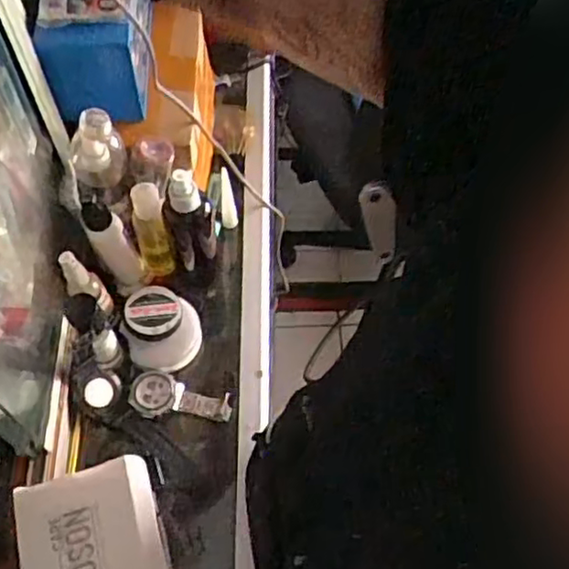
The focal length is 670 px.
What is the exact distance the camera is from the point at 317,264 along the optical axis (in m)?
1.73

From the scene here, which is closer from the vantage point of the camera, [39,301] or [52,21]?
[52,21]

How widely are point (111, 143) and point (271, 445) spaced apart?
1.050 feet

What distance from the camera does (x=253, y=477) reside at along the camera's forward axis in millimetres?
583

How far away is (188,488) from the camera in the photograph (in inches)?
26.43

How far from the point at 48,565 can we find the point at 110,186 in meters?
0.35

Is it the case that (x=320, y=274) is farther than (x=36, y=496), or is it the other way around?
(x=320, y=274)

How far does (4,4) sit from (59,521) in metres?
0.39

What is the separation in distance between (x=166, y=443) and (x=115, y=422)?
0.178 feet

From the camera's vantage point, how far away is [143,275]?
2.451 feet

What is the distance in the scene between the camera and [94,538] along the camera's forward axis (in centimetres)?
47.6

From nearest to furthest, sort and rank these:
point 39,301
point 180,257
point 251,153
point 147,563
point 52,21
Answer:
1. point 147,563
2. point 52,21
3. point 39,301
4. point 180,257
5. point 251,153

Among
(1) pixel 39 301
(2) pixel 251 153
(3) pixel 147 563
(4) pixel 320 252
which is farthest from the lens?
(4) pixel 320 252

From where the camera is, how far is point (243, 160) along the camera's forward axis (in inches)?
33.45

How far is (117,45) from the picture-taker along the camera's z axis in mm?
592

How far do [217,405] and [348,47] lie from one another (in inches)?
17.78

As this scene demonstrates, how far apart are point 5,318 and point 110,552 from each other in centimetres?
23.2

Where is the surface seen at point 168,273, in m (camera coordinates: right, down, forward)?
(-0.131, -0.013, 0.750)

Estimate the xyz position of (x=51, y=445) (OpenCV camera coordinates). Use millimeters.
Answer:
(-218, 151, 621)

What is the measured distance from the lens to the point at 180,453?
67.0 cm

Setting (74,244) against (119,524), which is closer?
(119,524)

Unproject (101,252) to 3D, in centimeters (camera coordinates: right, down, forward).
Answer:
(-19.7, -3.4, 71.2)

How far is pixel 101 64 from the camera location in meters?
0.61
